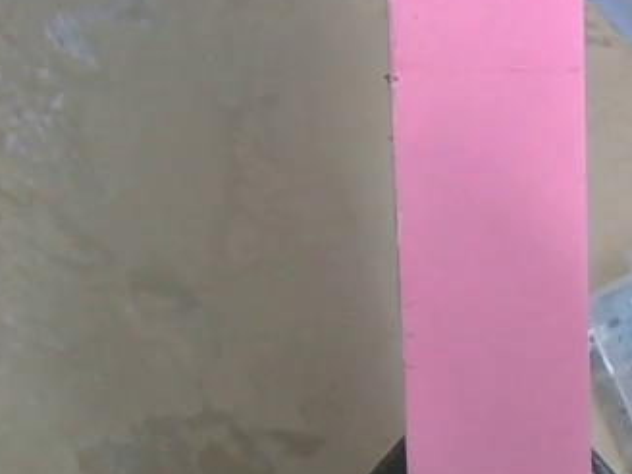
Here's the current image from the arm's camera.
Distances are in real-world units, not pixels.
the spot at pixel (x=544, y=253)–the spot at pixel (x=149, y=68) distance: 40.5 cm.
farther from viewpoint the spot at pixel (x=10, y=124) vs the spot at pixel (x=498, y=195): The spot at pixel (x=10, y=124).
the spot at pixel (x=615, y=8) depth estimate: 59.0 cm.
point-to-point distance the spot at pixel (x=10, y=124)–the spot at pixel (x=498, y=195): 38.8 cm.
nearest pick (the spot at pixel (x=544, y=253), the spot at pixel (x=216, y=451)): The spot at pixel (x=544, y=253).
est. distance the spot at pixel (x=178, y=338) to the spot at pixel (x=615, y=8): 38.7 cm.
the spot at pixel (x=149, y=68) depth from viewpoint: 46.8 cm.
